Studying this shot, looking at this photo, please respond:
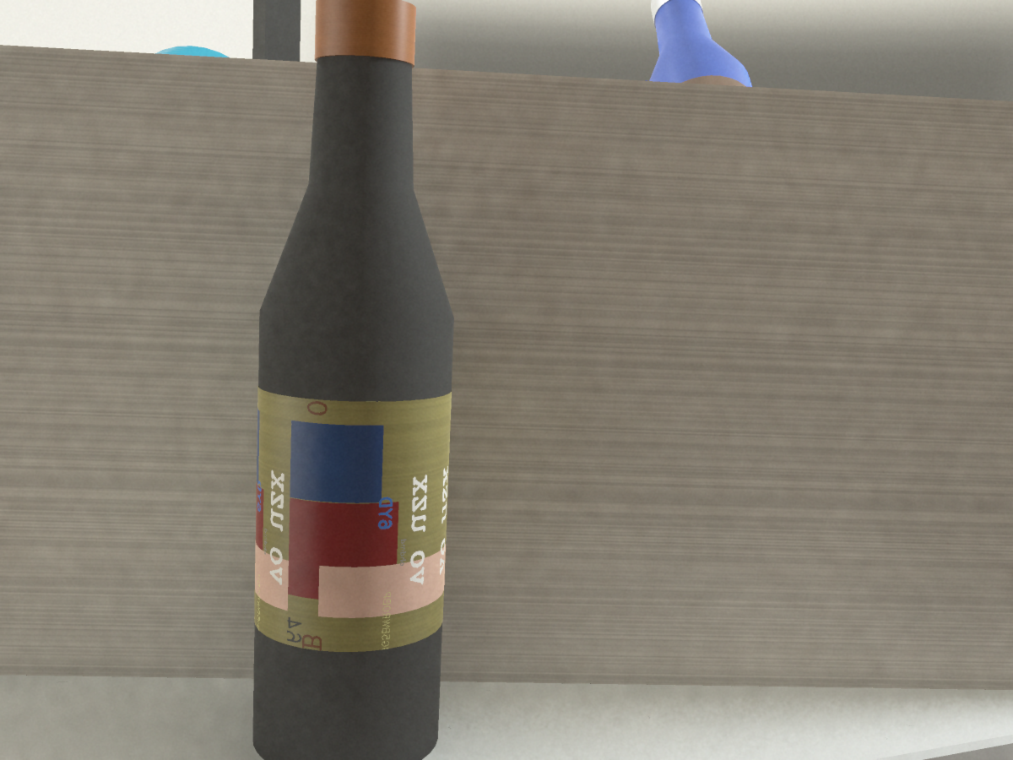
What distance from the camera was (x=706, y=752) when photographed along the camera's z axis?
35.9 centimetres

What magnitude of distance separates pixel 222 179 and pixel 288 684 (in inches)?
6.70

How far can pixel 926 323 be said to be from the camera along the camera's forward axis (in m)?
0.402

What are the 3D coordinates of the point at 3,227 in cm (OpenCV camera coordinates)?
(-17.1, -5.2, 37.5)

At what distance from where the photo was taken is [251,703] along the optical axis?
382 mm

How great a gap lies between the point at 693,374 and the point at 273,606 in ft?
0.553

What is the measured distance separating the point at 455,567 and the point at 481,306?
9.6 centimetres

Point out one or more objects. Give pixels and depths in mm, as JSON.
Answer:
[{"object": "bottle", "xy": [354, 424], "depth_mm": 317}]

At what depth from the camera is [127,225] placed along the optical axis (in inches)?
14.89

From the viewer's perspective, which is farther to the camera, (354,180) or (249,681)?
(249,681)

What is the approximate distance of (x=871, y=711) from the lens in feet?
1.305

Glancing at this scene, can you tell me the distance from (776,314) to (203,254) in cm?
20.4

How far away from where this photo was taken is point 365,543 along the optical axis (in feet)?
1.058

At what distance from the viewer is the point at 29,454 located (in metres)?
0.386

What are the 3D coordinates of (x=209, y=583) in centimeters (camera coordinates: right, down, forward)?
(-10.7, 7.3, 39.6)

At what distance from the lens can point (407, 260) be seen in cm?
32.4

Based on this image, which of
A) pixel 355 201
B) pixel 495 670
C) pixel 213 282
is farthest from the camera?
pixel 495 670

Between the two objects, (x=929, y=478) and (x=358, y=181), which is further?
(x=929, y=478)
